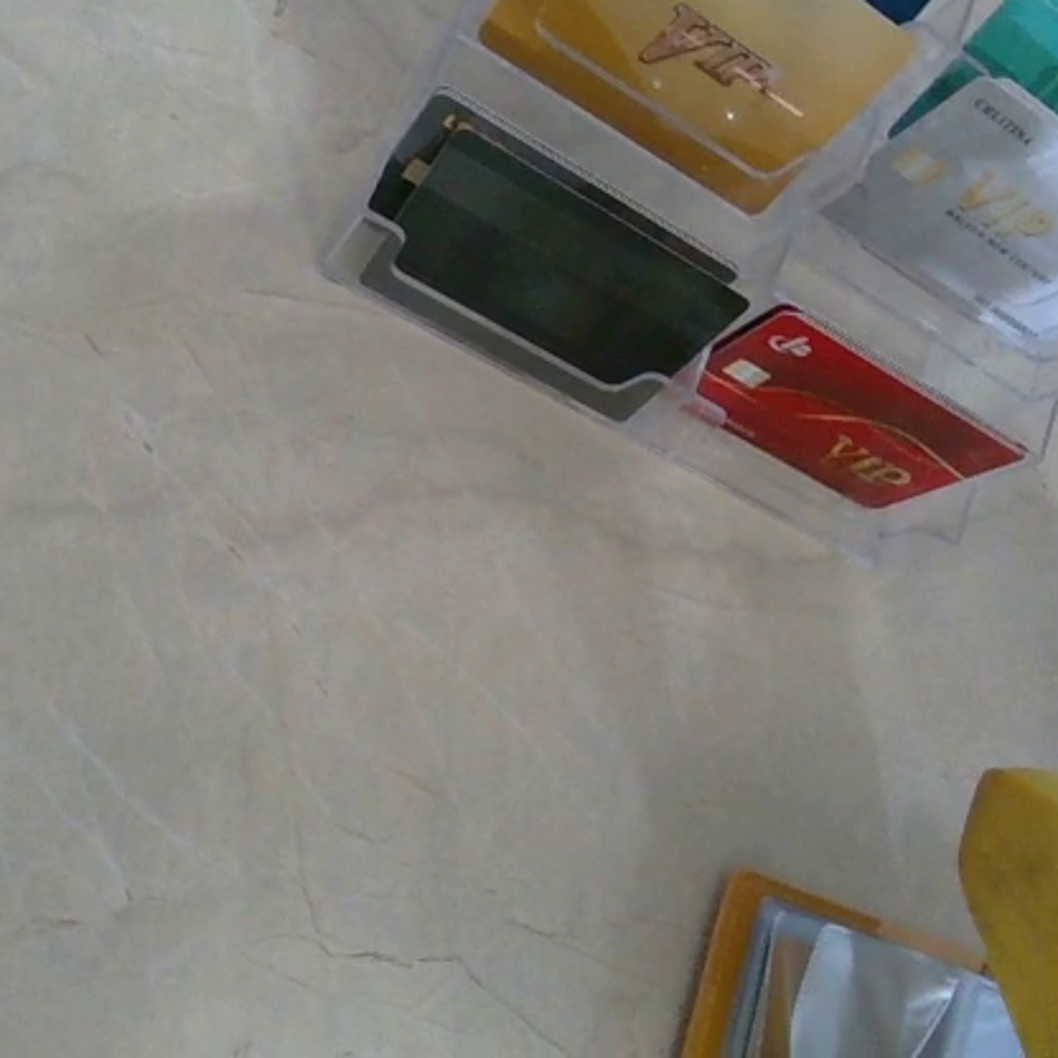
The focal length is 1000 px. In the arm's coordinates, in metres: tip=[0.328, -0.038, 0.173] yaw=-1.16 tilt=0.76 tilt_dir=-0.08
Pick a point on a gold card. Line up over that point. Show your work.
Gold card: pixel (659, 8)
Where the gripper would land: (182, 727)
Gap right in the image ≈ 0.085 m
Gap up in the image ≈ 0.157 m
Image right, in the arm's axes = (cos(yaw), sin(yaw)) = (cos(-1.16), sin(-1.16)) = (0.399, -0.917)
Image up, in the arm's axes = (-sin(yaw), cos(yaw)) = (0.917, 0.399)
Move = gap right × image right + gap up × image up = 0.085 × (0.399, -0.917) + 0.157 × (0.917, 0.399) = (0.178, -0.015) m
Goal = tip + move = (0.328, -0.038) + (0.178, -0.015) = (0.506, -0.053) m
Distance to move = √(0.178² + (-0.015)²) = 0.179 m
Lined up to begin with (within 0.02 m)? 0.179 ≥ 0.02, so no
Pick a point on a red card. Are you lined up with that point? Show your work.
Red card: pixel (802, 395)
Where the gripper would land: (182, 727)
Gap right in the image ≈ 0.157 m
Gap up in the image ≈ 0.084 m
Image right, in the arm's axes = (cos(yaw), sin(yaw)) = (cos(-1.16), sin(-1.16)) = (0.399, -0.917)
Image up, in the arm's axes = (-sin(yaw), cos(yaw)) = (0.917, 0.399)
Move = gap right × image right + gap up × image up = 0.157 × (0.399, -0.917) + 0.084 × (0.917, 0.399) = (0.140, -0.110) m
Goal = tip + move = (0.328, -0.038) + (0.140, -0.110) = (0.468, -0.148) m
Distance to move = √(0.140² + (-0.110)²) = 0.178 m
Lined up (within 0.02 m)? 0.178 ≥ 0.02, so no
